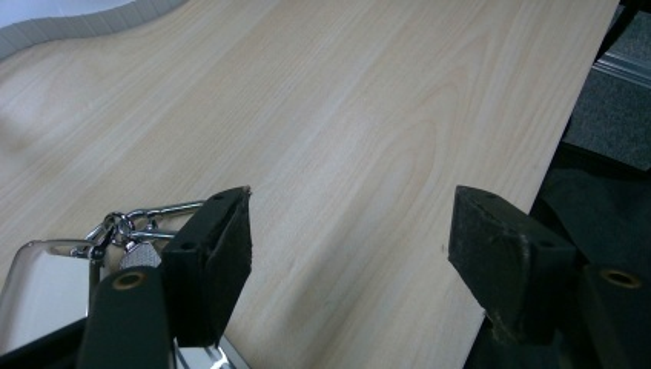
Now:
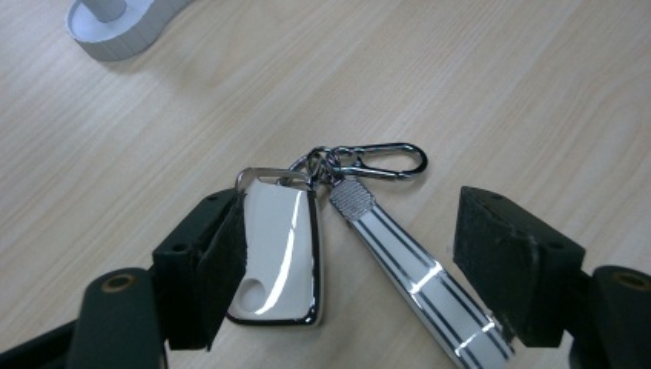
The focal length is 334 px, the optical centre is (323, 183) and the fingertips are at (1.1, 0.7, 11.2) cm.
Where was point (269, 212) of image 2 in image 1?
[54, 288]
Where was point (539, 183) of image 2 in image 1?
[327, 231]
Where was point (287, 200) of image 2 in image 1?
[76, 273]
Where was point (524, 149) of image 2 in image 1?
[317, 198]
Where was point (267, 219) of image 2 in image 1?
[52, 296]
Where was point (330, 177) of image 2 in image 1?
[126, 242]
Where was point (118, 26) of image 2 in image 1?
out of view
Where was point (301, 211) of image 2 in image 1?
[87, 284]
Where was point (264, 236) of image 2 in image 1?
[47, 317]
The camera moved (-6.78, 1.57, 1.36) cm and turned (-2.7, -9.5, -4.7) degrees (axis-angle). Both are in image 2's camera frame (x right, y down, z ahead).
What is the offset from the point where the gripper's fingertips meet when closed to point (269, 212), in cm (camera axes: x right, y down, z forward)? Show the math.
Match in image 1: (54, 288)
Lens distortion: small
Corrected for the turn = (54, 288) rotated by (2.7, 9.5, 4.7) degrees = (132, 243)
Parallax in x = 132 - 269 = -137 px
Pixels from centre = 132 - 323 = -191 px
Depth = (focal length * move right - pixels from centre * move ahead) / parallax = (334 * (-6.78) - (-191) * 1.36) / (-137) = (-2264.52 - (-259.76)) / (-137) = -2004.76 / (-137) = 14.6 cm
Right of the camera = (x - centre x) * depth / focal length = (269 - 323) * 14.6 / 334 = -2.4 cm
Down from the camera = (y - centre y) * depth / focal length = (212 - 183) * 14.6 / 334 = 1.3 cm
Offset = (right, down, depth) - fingertips = (-2.4, 1.3, 14.6) - (1.1, 0.7, 11.2) = (-3.5, 0.6, 3.4) cm
Between the fingers? no
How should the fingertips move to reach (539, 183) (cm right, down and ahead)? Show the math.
Match in image 1: (327, 231)
Lens distortion: small
Corrected for the turn = (327, 231) rotated by (2.7, 9.5, 4.7) degrees = (379, 218)
Parallax in x = 379 - 539 = -160 px
Pixels from centre = 379 - 323 = 56 px
Depth = (focal length * move right - pixels from centre * move ahead) / parallax = (334 * (-6.78) - 56 * 1.36) / (-160) = (-2264.52 - 76.16) / (-160) = -2340.68 / (-160) = 14.6 cm
Right of the camera = (x - centre x) * depth / focal length = (539 - 323) * 14.6 / 334 = 9.4 cm
Down from the camera = (y - centre y) * depth / focal length = (183 - 183) * 14.6 / 334 = 0.0 cm
Offset = (right, down, depth) - fingertips = (9.4, 0.0, 14.6) - (1.1, 0.7, 11.2) = (8.3, -0.7, 3.4) cm
Between the fingers? no
